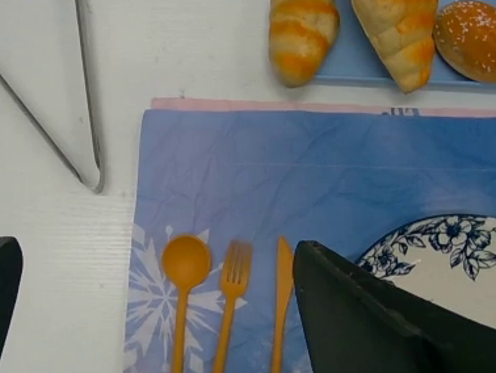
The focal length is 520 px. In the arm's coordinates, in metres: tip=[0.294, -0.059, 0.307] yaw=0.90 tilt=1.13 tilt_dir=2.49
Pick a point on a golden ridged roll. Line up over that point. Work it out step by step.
Golden ridged roll: at (305, 15)
Going straight down, the gripper lands at: (188, 295)
Offset right in the image: about 0.101 m
Offset up in the image: about 0.228 m
Image right, in the arm's axes = (cos(yaw), sin(yaw)) = (cos(0.90), sin(0.90)) = (0.622, 0.783)
Image up, in the arm's axes = (-sin(yaw), cos(yaw)) = (-0.783, 0.622)
Move = offset right * image right + offset up * image up = 0.101 * (0.622, 0.783) + 0.228 * (-0.783, 0.622) = (-0.116, 0.221) m
Goal = tip + move = (0.294, -0.059) + (-0.116, 0.221) = (0.178, 0.162) m
Distance to move = sqrt((-0.116)^2 + 0.221^2) = 0.250 m
Lined up to begin with (within 0.02 m)? 0.250 >= 0.02, so no
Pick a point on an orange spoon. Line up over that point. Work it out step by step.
Orange spoon: at (185, 260)
Going straight down, the gripper lands at: (188, 295)
Offset right in the image: about -0.002 m
Offset up in the image: about 0.029 m
Image right, in the arm's axes = (cos(yaw), sin(yaw)) = (cos(0.90), sin(0.90)) = (0.622, 0.783)
Image up, in the arm's axes = (-sin(yaw), cos(yaw)) = (-0.783, 0.622)
Move = offset right * image right + offset up * image up = -0.002 * (0.622, 0.783) + 0.029 * (-0.783, 0.622) = (-0.024, 0.016) m
Goal = tip + move = (0.294, -0.059) + (-0.024, 0.016) = (0.270, -0.043) m
Distance to move = sqrt((-0.024)^2 + 0.016^2) = 0.029 m
Lined up to begin with (within 0.02 m)? 0.029 >= 0.02, so no
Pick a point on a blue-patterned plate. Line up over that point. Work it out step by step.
Blue-patterned plate: at (479, 267)
Going straight down, the gripper lands at: (188, 295)
Offset right in the image: about 0.237 m
Offset up in the image: about 0.020 m
Image right, in the arm's axes = (cos(yaw), sin(yaw)) = (cos(0.90), sin(0.90)) = (0.622, 0.783)
Image up, in the arm's axes = (-sin(yaw), cos(yaw)) = (-0.783, 0.622)
Move = offset right * image right + offset up * image up = 0.237 * (0.622, 0.783) + 0.020 * (-0.783, 0.622) = (0.132, 0.198) m
Goal = tip + move = (0.294, -0.059) + (0.132, 0.198) = (0.426, 0.139) m
Distance to move = sqrt(0.132^2 + 0.198^2) = 0.238 m
Lined up to begin with (within 0.02 m)? 0.238 >= 0.02, so no
